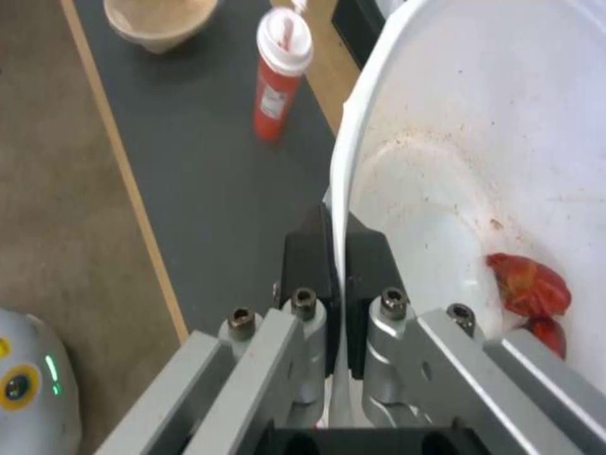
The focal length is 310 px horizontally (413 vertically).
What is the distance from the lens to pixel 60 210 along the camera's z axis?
1173mm

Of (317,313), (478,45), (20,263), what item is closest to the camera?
(317,313)

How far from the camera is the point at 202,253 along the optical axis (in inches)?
20.70

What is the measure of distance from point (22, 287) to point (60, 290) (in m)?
0.113

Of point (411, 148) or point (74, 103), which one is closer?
point (411, 148)

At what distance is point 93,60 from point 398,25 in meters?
0.637

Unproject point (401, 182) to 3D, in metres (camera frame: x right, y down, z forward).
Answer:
(0.064, -0.022, 0.201)

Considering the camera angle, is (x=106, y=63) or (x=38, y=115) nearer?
(x=106, y=63)

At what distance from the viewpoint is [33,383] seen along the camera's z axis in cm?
81.0

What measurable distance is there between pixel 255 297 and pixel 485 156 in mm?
406

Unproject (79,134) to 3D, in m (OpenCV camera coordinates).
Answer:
(-0.945, -0.288, 1.272)

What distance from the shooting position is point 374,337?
0.089m

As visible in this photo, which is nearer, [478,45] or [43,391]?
[478,45]

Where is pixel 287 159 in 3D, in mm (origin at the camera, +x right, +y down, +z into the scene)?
(-34, -103, 630)

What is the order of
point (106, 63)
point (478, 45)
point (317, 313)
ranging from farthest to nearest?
point (106, 63) → point (478, 45) → point (317, 313)

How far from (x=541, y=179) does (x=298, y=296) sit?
0.639 feet

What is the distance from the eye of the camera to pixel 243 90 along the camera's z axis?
64.7 cm

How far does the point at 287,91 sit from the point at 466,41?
37.4cm

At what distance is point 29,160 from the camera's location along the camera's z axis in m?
1.188

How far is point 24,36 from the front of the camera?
1.318 m

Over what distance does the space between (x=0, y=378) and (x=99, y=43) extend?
716 millimetres

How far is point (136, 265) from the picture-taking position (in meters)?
1.197

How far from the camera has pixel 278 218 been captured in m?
0.587
